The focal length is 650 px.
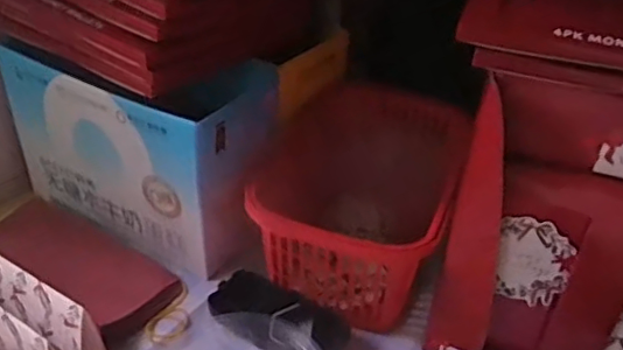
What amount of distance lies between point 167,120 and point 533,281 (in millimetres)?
283

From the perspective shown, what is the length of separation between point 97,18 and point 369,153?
0.922 feet

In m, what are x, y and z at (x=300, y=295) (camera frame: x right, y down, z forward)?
(-0.008, 0.098, 0.524)

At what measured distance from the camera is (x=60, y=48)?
52.3 centimetres

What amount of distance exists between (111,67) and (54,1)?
3.00 inches

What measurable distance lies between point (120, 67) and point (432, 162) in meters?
0.31

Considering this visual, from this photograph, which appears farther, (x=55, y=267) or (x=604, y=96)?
(x=55, y=267)

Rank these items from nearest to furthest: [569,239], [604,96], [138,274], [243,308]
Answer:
[604,96] < [569,239] < [243,308] < [138,274]

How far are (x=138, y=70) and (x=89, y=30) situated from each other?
0.05 meters

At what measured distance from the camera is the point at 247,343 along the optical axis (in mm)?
514

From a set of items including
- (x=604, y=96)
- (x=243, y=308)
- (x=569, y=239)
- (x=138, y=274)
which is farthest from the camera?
(x=138, y=274)

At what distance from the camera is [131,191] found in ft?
1.85

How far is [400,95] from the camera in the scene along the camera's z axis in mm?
643

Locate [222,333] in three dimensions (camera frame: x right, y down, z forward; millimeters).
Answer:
(-71, 128, 524)

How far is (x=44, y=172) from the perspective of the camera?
2.060ft

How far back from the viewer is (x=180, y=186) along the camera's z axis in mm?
522

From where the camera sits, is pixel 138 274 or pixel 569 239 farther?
pixel 138 274

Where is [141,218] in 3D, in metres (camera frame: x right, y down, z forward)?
(-0.148, 0.039, 0.577)

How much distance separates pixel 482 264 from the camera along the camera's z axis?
44.5cm

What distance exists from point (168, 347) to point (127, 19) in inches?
9.76

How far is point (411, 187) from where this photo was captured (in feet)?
2.12

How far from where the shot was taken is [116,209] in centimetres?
59.2

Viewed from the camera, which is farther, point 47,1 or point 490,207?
point 47,1
